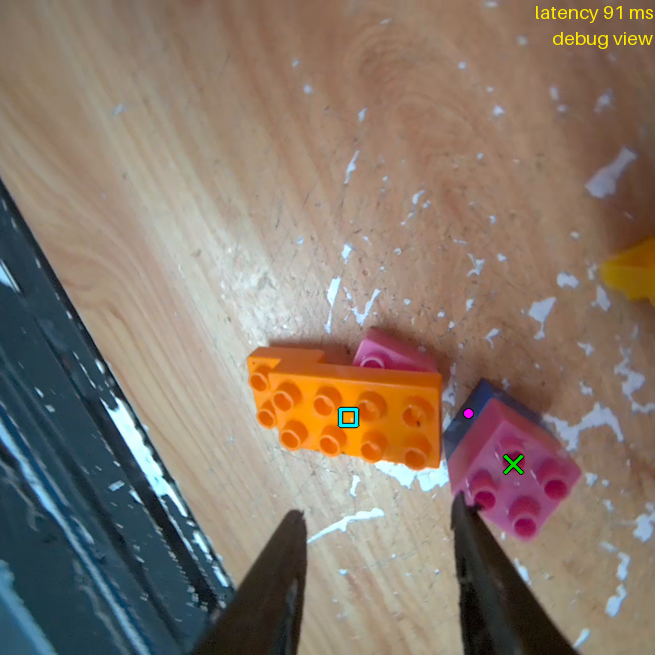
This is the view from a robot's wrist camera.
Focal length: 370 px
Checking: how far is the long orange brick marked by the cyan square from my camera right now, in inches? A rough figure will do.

5 in

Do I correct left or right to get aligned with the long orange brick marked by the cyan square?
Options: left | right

left

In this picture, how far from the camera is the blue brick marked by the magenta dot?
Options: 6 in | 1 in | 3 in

6 in

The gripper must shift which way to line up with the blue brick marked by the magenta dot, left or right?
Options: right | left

right

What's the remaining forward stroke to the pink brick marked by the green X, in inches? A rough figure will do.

1 in

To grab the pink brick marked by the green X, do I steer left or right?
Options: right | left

right

